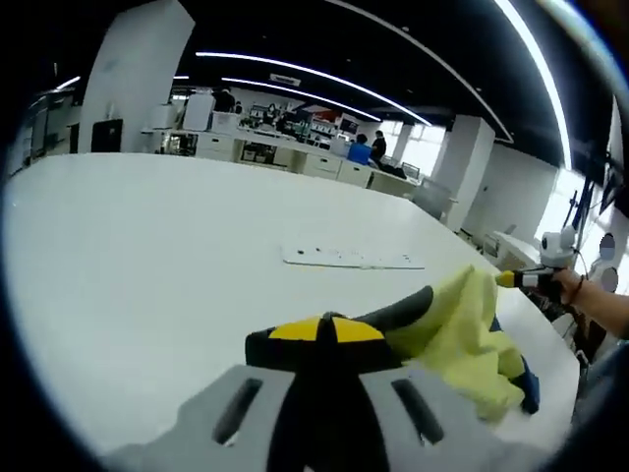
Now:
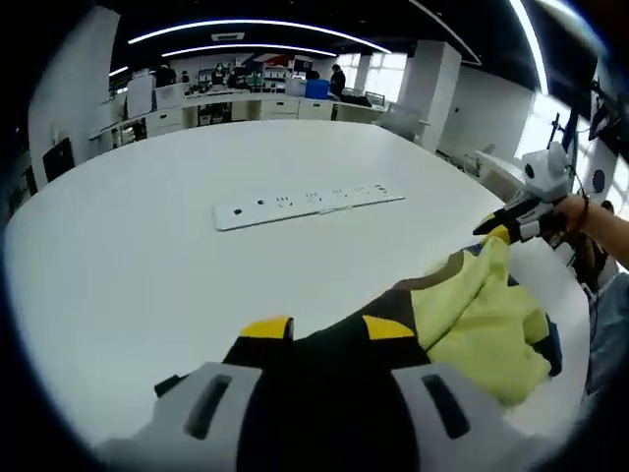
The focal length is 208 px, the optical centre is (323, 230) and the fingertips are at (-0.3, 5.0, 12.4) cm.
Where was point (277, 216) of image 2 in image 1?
[329, 263]
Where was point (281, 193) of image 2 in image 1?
[331, 246]
